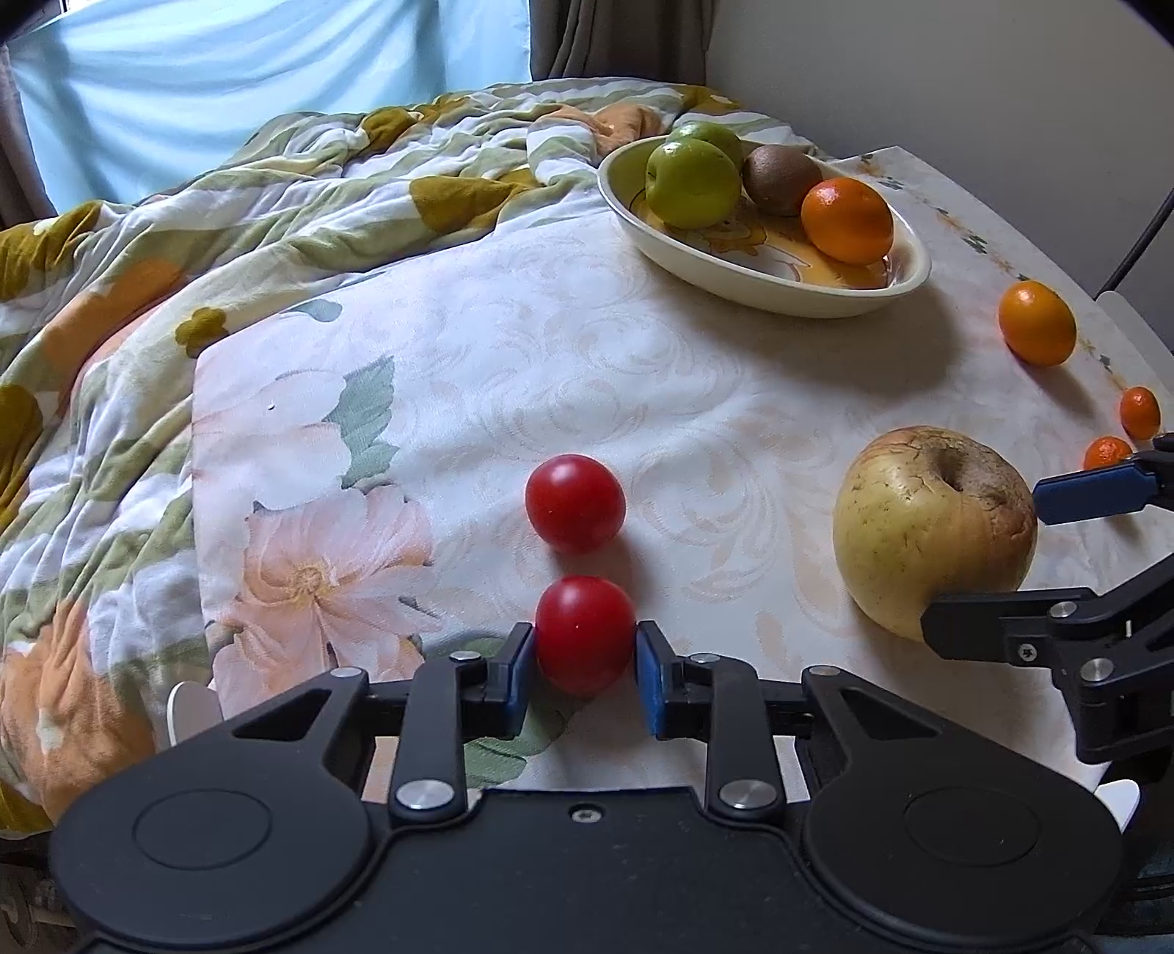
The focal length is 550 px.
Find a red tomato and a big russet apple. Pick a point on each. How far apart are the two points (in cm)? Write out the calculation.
Red tomato: at (585, 621), depth ≈ 13.5 cm
Big russet apple: at (931, 514), depth ≈ 12.6 cm
Gap in the image plane ≈ 9.6 cm
Depth gap = 13.5 - 12.6 = 0.9 cm
Straight-line distance = √(gap in the image plane² + depth gap²) = √(9.6² + 0.9²) = 9.6 cm
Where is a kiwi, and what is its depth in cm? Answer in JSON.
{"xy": [776, 173], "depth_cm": 26.5}
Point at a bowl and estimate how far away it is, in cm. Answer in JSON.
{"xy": [784, 266], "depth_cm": 26.2}
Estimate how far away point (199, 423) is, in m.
0.202
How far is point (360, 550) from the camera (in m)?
0.177
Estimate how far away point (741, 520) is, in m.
0.187
